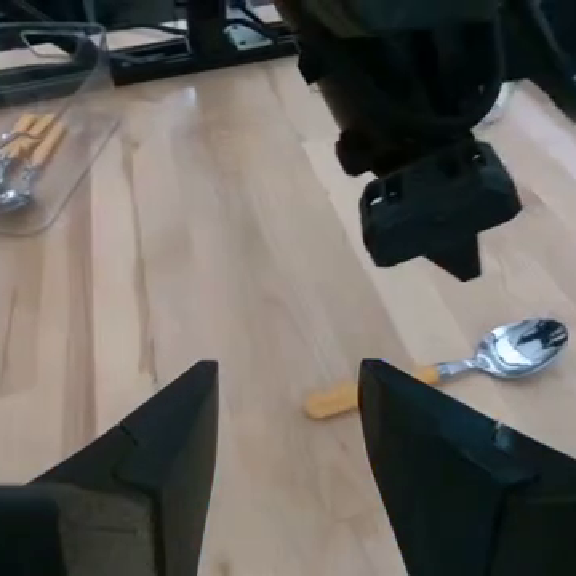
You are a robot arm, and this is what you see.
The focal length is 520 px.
Q: I need the silver spoon located at <520, 346> at the orange handle located at <328, 402>. Do I move it left or right in the picture?
A: Left.
Q: Does 34cm of forward motion overshoot the orange handle located at <328, 402>, in terms of where the gripper's fingertips end up? Yes or no?
A: Yes.
Q: down or up in the image to keep the gripper away from the orange handle located at <328, 402>?
A: Up.
Q: If the gripper were moved 50cm forward, would its fingertips pass beyond the silver spoon located at <520, 346>? Yes or no?
A: Yes.
